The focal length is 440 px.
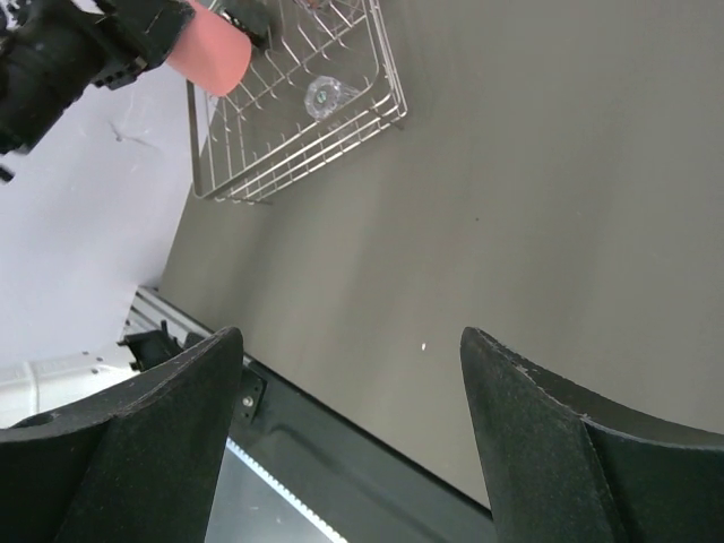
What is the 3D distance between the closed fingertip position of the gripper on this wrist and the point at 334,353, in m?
0.421

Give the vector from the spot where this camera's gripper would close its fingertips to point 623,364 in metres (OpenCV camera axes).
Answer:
(0.230, 0.057, 0.231)

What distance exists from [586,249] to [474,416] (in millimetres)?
335

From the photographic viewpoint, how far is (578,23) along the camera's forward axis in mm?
447

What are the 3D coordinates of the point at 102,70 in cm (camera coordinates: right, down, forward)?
(-23.4, -18.5, 39.6)

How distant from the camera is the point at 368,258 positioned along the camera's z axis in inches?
21.75

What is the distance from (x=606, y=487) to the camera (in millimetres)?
63

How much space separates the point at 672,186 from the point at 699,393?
174 millimetres

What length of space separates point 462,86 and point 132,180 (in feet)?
1.975

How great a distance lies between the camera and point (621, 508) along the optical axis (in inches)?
2.38

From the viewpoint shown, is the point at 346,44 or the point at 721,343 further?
the point at 346,44

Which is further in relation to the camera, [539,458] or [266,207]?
[266,207]

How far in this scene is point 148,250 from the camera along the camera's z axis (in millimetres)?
855

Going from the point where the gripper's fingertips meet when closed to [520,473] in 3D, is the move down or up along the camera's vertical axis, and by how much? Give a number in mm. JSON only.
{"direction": "down", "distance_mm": 23}

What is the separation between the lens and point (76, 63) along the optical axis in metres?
0.363

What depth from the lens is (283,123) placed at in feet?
2.173

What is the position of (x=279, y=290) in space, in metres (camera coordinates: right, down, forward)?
(-0.117, 0.021, 0.633)

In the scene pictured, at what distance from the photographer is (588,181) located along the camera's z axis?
0.419 m

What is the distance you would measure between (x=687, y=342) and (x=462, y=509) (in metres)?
0.256

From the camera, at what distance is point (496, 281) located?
0.456 metres

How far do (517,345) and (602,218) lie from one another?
0.142 meters

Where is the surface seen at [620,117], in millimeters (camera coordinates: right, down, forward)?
(242, -148, 411)

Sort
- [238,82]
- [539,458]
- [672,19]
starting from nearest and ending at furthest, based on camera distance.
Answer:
1. [539,458]
2. [672,19]
3. [238,82]

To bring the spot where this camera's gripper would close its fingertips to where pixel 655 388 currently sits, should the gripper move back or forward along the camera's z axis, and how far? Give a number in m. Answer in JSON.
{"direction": "forward", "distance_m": 0.215}

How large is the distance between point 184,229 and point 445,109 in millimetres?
511

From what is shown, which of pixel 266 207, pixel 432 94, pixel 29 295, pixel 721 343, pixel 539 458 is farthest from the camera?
pixel 29 295
